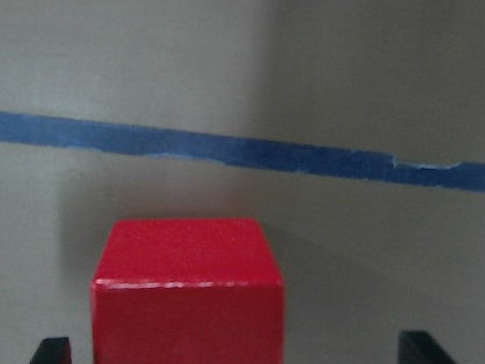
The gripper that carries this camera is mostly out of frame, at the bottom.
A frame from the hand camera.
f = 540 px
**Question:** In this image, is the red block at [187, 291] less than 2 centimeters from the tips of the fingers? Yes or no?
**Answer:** no

